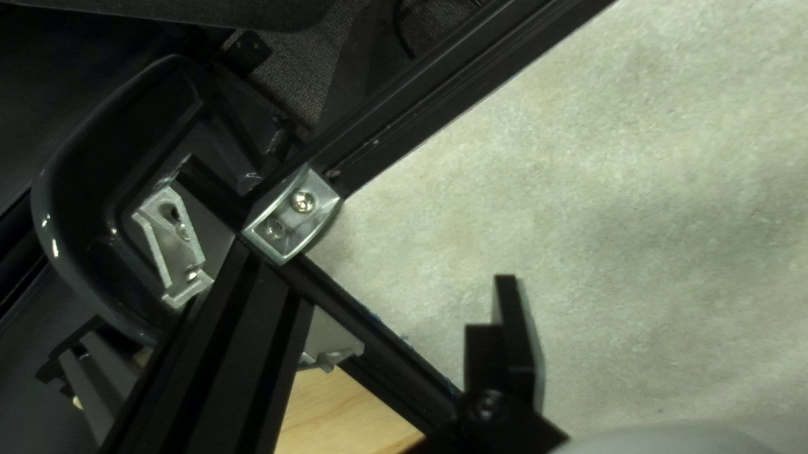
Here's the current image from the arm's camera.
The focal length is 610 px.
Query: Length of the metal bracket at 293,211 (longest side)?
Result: 1.4 in.
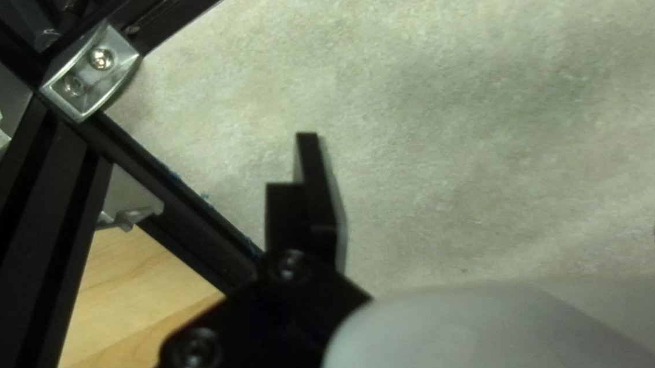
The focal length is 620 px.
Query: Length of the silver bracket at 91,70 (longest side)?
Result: 1.4 in.
